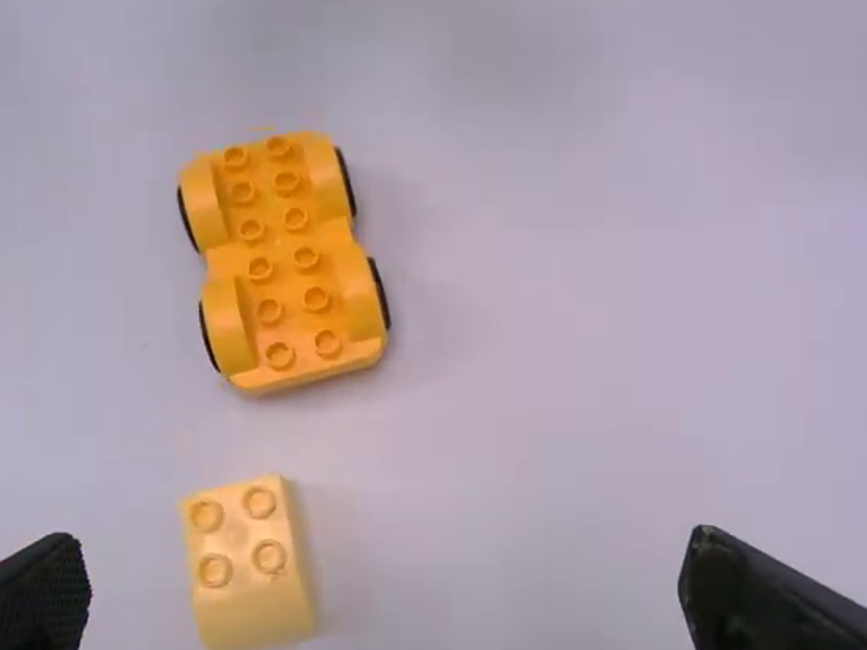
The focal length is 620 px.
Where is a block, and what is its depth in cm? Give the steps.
Pixel: (243, 529)
Edge pixels: (235, 485), (260, 649)
Size in the image = √((260 − 235)² + (649 − 485)²) = 166 px
Physical size ≈ 4.8 cm
Depth = focal length × physical size ÷ size in the image = 620 × 4.8 ÷ 166 = 17.9 cm
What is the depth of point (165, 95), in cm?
26.6
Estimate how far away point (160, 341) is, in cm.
22.5
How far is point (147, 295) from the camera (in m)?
0.232
